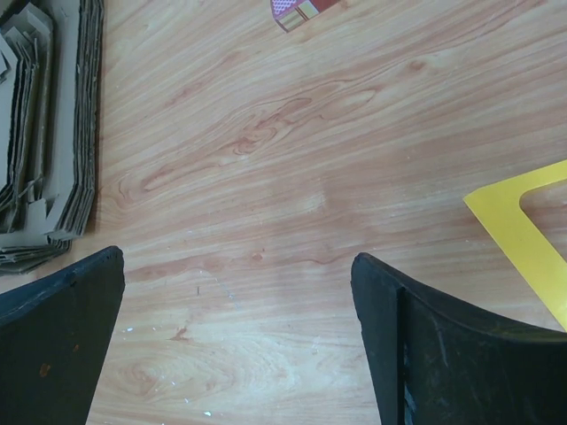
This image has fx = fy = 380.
Which has the larger distance to the camera, point (169, 25) or point (281, 277)? Reply in plain English.
Answer: Measured from the camera, the farther of point (169, 25) and point (281, 277) is point (169, 25).
So how far away from us is point (229, 404) in this picture, in m? Roughly is fine. Reply in plain English.
Answer: The camera is separated from point (229, 404) by 0.31 meters.
how far away is point (152, 204) from the camera in this shot
(in m) Roughly is fine. Reply in plain English.
Answer: Point (152, 204) appears at a camera distance of 0.39 meters.
is point (100, 387) closer than 0.2 meters to the camera
(yes/no)
Answer: no
How far off is point (188, 133) from whoever took this picture, in m? Roughly is fine. Reply in plain English.
Answer: In camera coordinates, point (188, 133) has a depth of 0.37 meters.
